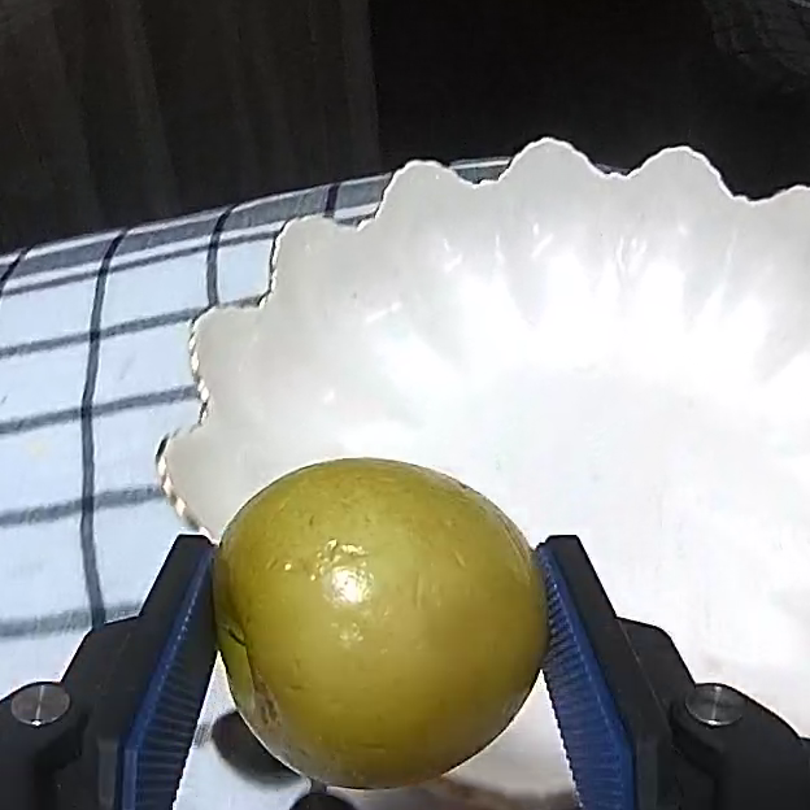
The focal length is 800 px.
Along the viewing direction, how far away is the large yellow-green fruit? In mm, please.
89 millimeters

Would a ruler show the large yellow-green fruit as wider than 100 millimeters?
No

